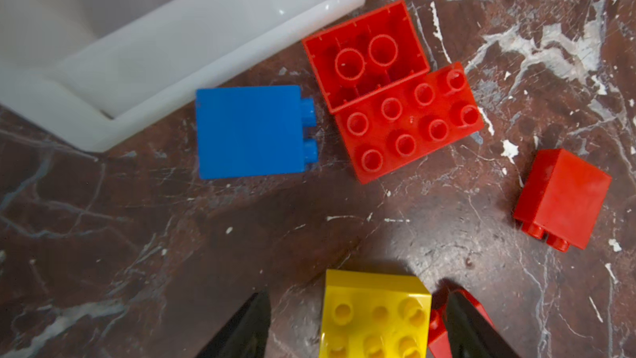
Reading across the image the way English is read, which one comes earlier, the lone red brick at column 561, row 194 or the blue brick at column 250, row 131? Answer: the blue brick
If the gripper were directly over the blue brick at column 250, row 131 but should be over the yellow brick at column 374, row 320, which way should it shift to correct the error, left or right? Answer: right
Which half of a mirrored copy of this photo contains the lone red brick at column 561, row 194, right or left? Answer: left
